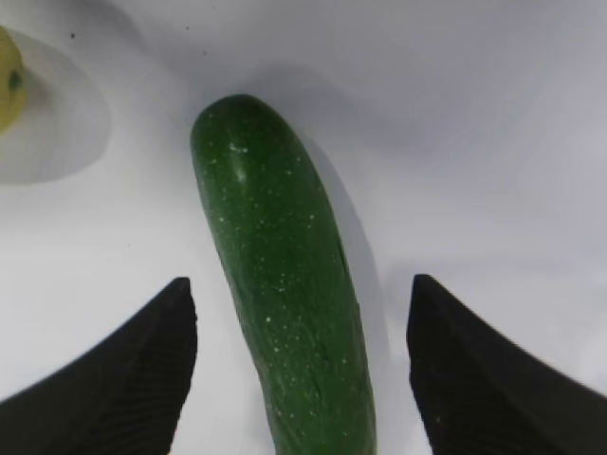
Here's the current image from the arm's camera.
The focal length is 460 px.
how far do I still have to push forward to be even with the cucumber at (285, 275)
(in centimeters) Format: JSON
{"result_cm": 2.3}

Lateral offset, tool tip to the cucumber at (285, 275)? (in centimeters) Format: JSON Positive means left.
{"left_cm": 0.5}

